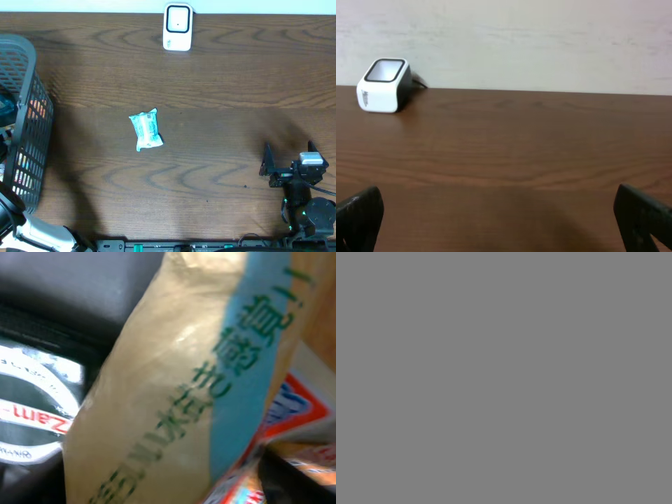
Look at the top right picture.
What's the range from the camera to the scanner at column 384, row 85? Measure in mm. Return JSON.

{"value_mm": 453}

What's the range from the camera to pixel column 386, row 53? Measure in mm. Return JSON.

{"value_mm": 552}

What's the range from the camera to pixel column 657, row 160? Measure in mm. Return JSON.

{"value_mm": 379}

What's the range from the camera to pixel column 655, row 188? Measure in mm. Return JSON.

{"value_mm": 324}

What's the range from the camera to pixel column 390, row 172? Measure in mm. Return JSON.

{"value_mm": 328}

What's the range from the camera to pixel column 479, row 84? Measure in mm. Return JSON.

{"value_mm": 593}

